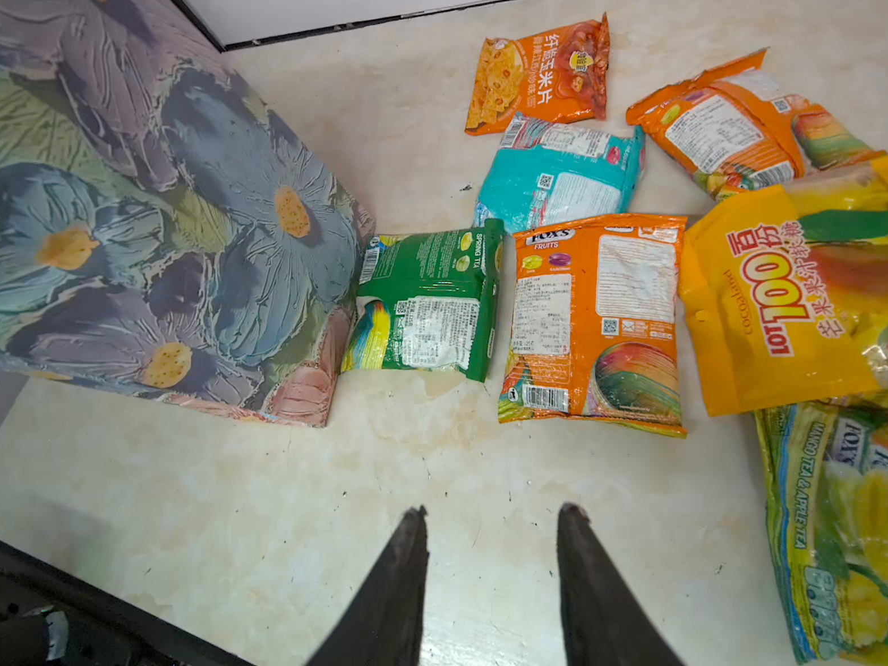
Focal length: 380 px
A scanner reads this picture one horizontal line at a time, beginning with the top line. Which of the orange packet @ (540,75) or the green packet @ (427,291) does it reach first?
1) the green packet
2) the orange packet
2
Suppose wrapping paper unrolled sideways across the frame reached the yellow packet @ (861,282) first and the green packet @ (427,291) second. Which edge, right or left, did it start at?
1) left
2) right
2
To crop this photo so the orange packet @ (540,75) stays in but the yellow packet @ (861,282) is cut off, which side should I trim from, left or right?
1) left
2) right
2
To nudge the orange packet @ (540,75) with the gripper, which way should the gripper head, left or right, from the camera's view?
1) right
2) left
1
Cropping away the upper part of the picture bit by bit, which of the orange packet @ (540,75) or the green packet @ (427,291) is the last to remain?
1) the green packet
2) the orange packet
1
